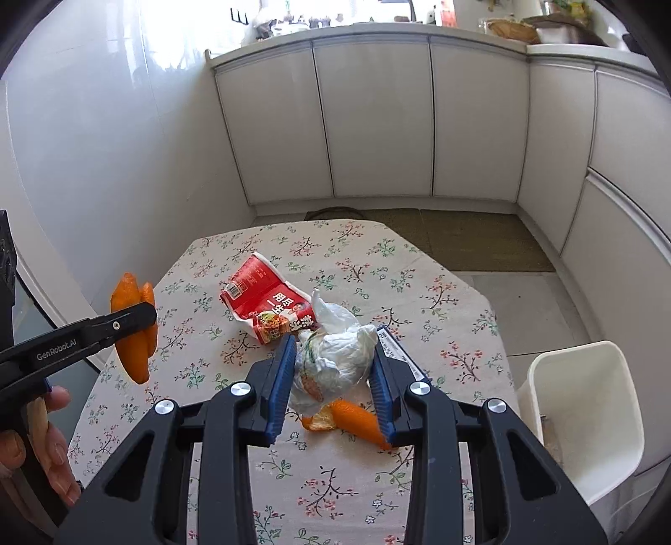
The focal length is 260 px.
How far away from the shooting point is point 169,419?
0.184 feet

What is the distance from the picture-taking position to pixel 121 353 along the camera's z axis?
13.5 centimetres

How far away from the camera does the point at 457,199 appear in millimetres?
955

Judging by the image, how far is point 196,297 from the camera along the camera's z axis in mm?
400

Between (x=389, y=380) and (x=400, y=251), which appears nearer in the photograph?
(x=389, y=380)

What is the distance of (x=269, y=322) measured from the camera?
0.307 metres

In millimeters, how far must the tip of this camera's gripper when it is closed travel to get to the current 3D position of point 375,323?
209

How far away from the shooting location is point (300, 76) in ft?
2.303

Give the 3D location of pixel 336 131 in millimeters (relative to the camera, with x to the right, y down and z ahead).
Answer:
(19, -536, 840)

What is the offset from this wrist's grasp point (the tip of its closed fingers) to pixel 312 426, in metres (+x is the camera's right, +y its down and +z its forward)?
(-0.020, 0.109, 0.095)

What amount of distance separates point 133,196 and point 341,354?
0.694 metres

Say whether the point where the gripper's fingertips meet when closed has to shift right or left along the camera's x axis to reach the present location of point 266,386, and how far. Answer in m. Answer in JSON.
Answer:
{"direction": "left", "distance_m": 0.023}

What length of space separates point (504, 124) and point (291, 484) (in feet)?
3.760

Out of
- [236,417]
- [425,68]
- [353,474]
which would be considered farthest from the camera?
[425,68]

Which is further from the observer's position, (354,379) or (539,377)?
(539,377)

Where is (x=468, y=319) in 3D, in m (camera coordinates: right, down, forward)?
(0.184, 0.056, 0.308)

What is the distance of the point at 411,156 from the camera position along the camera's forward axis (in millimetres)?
860

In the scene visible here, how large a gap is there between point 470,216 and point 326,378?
1.097 metres

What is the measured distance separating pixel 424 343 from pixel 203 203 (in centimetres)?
83.3

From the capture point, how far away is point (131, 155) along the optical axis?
464 mm

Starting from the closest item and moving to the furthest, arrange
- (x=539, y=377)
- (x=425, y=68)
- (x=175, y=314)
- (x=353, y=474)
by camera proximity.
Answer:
(x=353, y=474)
(x=539, y=377)
(x=175, y=314)
(x=425, y=68)

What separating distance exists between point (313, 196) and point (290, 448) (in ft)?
3.199

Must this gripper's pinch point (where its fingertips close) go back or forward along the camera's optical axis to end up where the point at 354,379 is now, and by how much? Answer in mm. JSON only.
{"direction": "back", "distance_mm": 29}

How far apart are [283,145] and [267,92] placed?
233 millimetres

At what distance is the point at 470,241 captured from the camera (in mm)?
845

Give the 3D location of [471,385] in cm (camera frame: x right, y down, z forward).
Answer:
(15.7, 12.0, 24.0)
